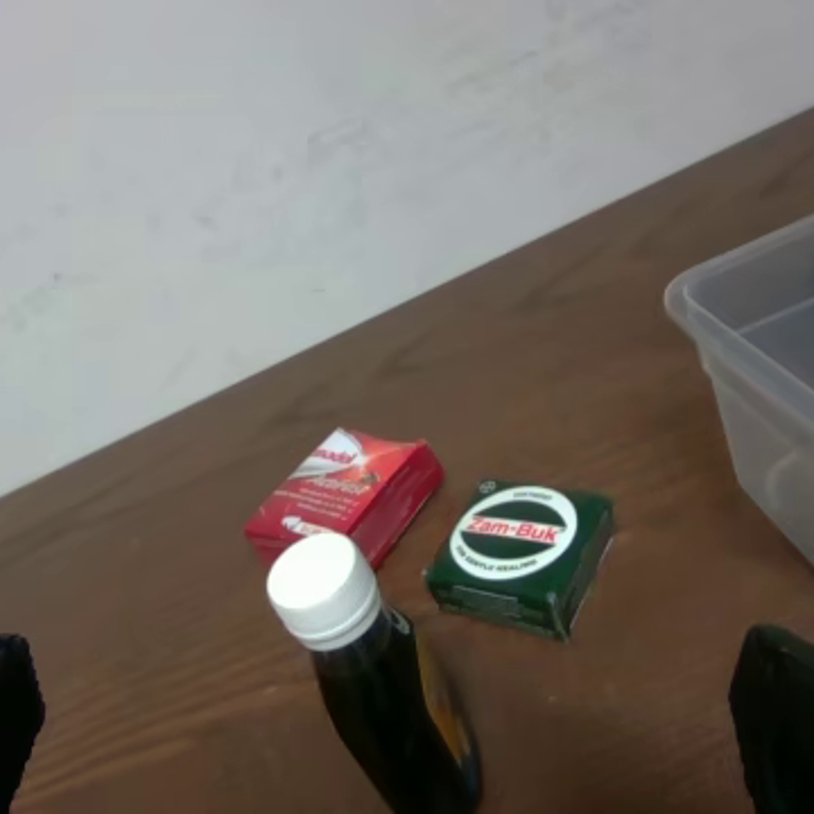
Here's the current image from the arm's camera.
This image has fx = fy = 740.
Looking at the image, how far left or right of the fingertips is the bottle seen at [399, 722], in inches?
Right: 0.4 in.

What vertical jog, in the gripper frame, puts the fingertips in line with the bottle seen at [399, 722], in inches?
Down: 4.4 in.

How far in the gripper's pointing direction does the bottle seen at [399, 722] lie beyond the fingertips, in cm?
Approximately 8.8 cm.

